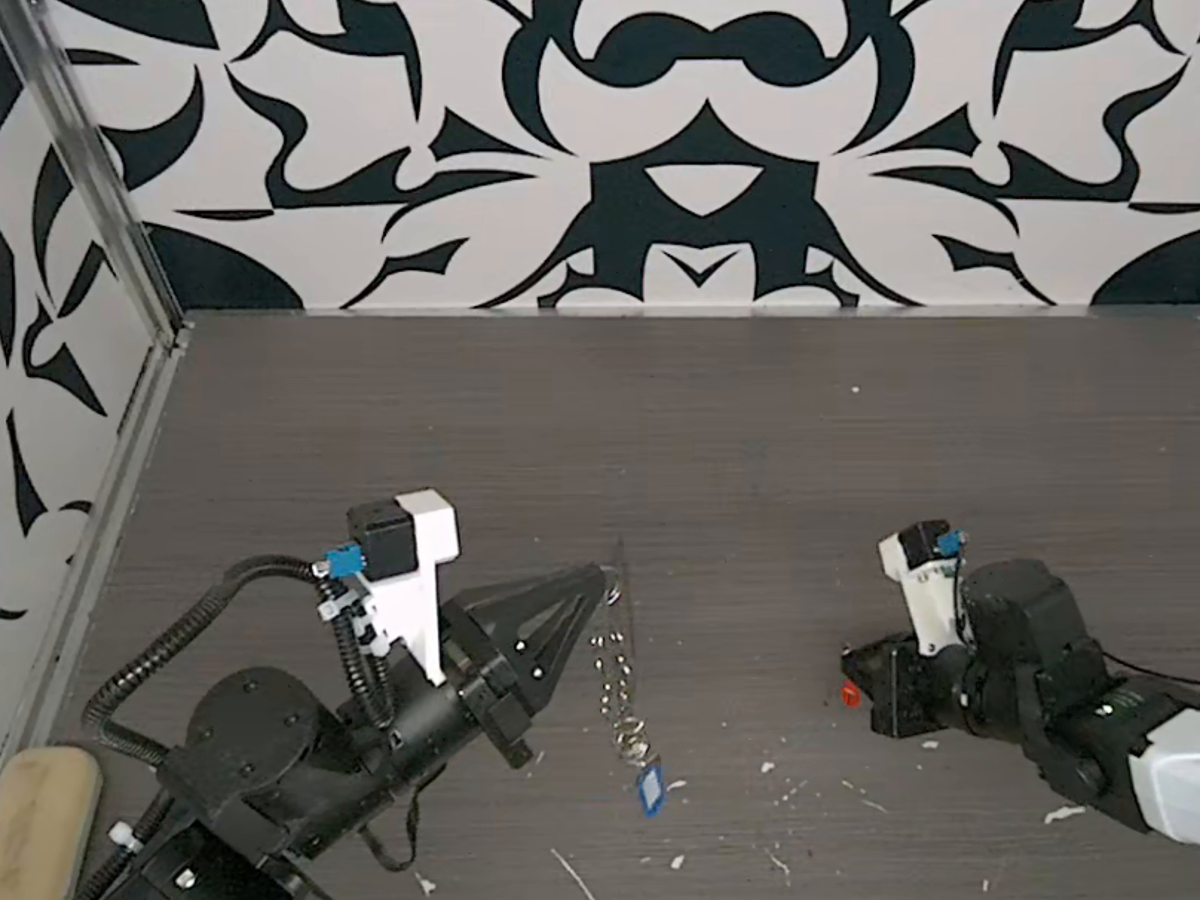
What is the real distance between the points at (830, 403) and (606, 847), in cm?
52.6
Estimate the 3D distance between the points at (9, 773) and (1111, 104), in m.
1.121
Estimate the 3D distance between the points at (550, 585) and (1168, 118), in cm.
83.4
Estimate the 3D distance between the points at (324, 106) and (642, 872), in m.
0.753
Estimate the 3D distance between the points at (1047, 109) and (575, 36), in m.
0.461
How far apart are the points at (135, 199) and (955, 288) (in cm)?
87.7
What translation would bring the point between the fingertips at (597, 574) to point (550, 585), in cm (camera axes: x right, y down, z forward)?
-2.4, 0.4, -2.2
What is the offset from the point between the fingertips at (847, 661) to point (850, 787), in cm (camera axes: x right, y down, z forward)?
0.6, 10.5, 2.1
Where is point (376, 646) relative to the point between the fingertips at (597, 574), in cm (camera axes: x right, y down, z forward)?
-10.6, 2.7, -7.0
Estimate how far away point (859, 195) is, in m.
1.166
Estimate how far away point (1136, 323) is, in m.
1.249
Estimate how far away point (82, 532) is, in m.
1.116
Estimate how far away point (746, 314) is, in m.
1.270
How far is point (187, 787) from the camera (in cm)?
48.1
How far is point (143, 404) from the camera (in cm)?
122.0
